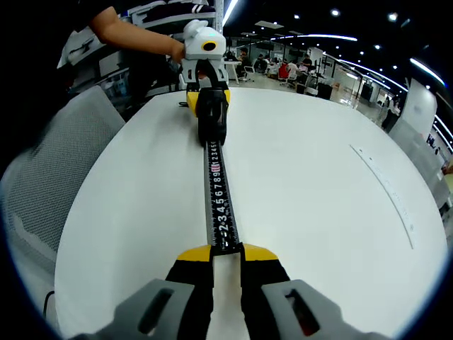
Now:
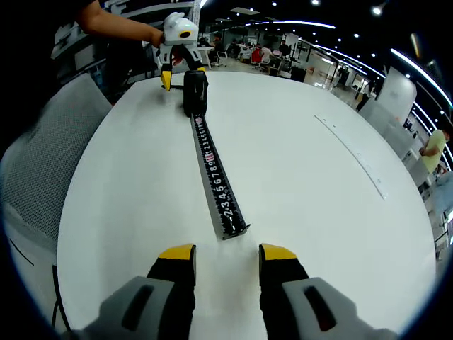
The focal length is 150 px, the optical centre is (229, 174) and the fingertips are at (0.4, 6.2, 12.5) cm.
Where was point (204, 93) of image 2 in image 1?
[223, 116]
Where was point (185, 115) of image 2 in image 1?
[200, 141]
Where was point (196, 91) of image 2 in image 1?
[212, 113]
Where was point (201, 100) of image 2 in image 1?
[218, 125]
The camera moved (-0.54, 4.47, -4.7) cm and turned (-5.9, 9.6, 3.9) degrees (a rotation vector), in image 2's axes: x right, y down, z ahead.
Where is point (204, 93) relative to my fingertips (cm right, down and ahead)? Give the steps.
Same point in image 1: (223, 116)
Lens distortion: too large to triangulate
Estimated depth ≈ 24.8 cm
Right of the camera ≈ -4.5 cm
Down from the camera ≈ -15.3 cm
From the fingertips = (right, down, depth) − fingertips = (-4.5, -15.3, 24.8) − (0.4, 6.2, 12.5) = (-4.9, -21.5, 12.3) cm
Between the fingers? no
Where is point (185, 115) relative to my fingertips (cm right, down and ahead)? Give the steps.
Same point in image 1: (200, 141)
Lens distortion: too large to triangulate
Estimated depth ≈ 27.6 cm
Right of the camera ≈ -8.7 cm
Down from the camera ≈ -12.0 cm
From the fingertips = (right, down, depth) − fingertips = (-8.7, -12.0, 27.6) − (0.4, 6.2, 12.5) = (-9.1, -18.2, 15.1) cm
Between the fingers? no
